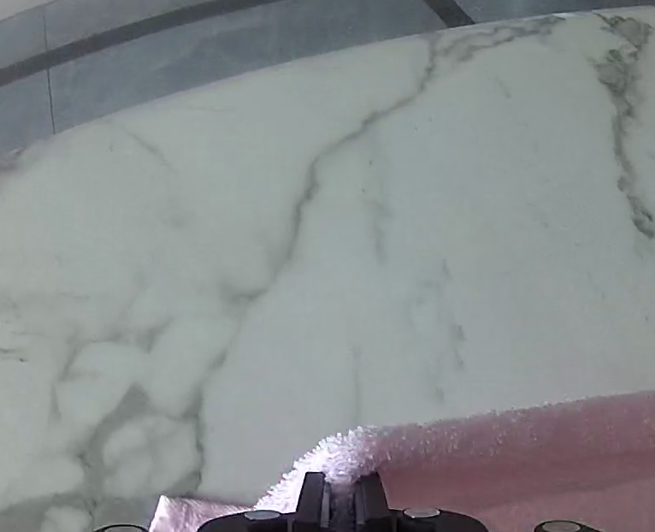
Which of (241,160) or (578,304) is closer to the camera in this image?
(578,304)

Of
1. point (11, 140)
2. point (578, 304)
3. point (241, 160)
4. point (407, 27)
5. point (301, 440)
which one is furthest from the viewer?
point (407, 27)

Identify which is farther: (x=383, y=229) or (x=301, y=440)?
(x=383, y=229)

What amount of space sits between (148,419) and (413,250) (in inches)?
6.28

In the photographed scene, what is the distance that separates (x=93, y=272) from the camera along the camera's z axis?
32.2 centimetres

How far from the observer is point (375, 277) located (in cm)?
32.4

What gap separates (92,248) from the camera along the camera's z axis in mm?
332

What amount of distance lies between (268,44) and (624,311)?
84.9 cm

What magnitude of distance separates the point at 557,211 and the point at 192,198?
20.9cm

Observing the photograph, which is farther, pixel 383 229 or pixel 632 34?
pixel 632 34

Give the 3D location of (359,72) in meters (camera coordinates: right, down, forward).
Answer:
(0.021, -0.130, 0.416)

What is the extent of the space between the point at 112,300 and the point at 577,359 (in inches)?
9.35

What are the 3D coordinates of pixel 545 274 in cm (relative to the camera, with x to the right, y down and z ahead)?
(11.7, 0.3, 33.2)

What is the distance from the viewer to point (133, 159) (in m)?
0.369

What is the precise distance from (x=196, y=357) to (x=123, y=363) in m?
0.036

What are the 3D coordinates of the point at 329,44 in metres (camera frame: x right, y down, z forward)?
(0.002, -0.371, 1.029)

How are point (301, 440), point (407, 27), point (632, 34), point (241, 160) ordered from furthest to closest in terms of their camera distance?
1. point (407, 27)
2. point (632, 34)
3. point (241, 160)
4. point (301, 440)

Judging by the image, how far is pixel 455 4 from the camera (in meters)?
1.111

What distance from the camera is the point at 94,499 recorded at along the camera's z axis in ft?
0.837

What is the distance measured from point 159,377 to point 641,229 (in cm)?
28.5

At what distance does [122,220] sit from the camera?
0.342 meters

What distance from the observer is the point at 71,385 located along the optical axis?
28.6cm

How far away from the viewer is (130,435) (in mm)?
272
